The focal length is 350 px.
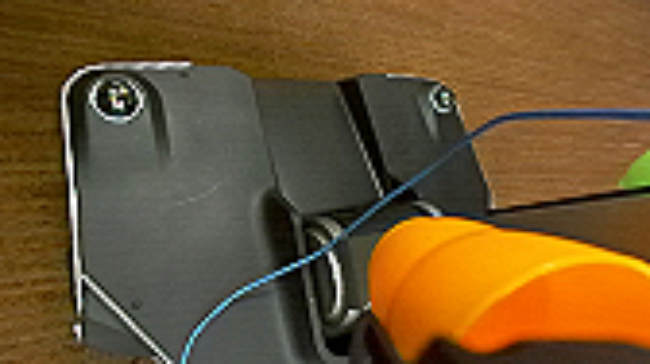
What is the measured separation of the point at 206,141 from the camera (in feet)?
1.47

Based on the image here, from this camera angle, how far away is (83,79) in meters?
0.40

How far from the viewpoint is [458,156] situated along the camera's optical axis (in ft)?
2.13

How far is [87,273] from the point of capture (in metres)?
0.35

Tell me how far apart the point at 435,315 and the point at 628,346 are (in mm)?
51

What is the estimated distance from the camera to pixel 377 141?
0.58 meters

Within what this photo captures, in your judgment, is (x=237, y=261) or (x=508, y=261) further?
(x=237, y=261)

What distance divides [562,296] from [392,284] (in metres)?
0.07

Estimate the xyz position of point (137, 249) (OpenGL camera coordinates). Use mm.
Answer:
(-200, -73, -376)

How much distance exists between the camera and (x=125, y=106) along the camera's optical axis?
409mm

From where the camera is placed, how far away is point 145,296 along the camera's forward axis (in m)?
0.36

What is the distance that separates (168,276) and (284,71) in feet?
1.62

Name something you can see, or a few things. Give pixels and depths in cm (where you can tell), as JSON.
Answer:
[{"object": "blue cable", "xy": [292, 269]}, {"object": "orange bowl", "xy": [504, 292], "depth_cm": 10.8}]

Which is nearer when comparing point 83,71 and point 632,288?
point 632,288

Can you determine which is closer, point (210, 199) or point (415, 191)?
point (210, 199)

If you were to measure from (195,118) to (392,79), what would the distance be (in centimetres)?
36.0

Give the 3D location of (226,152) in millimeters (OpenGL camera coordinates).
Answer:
(-127, 38, -454)

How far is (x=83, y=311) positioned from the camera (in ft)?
1.15
